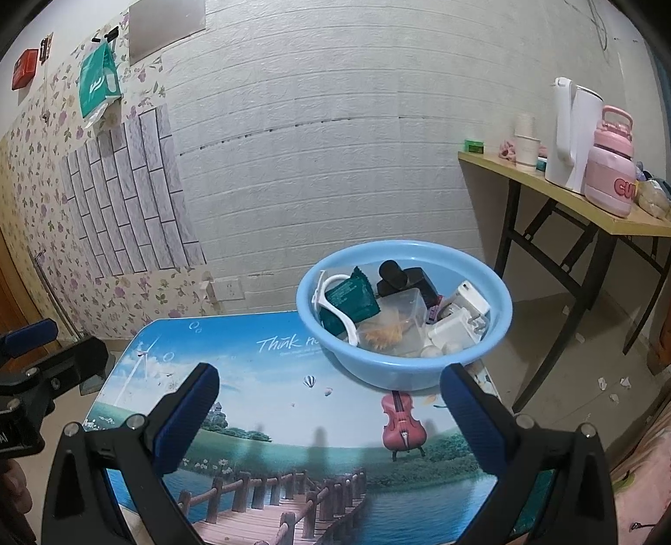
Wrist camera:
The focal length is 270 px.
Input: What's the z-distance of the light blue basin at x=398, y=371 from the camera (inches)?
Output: about 7.9 in
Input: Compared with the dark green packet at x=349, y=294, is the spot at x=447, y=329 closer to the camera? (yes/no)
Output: yes
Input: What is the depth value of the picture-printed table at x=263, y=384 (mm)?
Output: about 303 mm
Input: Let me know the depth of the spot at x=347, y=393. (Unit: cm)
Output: about 28.5 cm
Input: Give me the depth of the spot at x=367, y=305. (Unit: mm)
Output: about 258 mm
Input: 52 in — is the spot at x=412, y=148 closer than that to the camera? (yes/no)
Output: yes
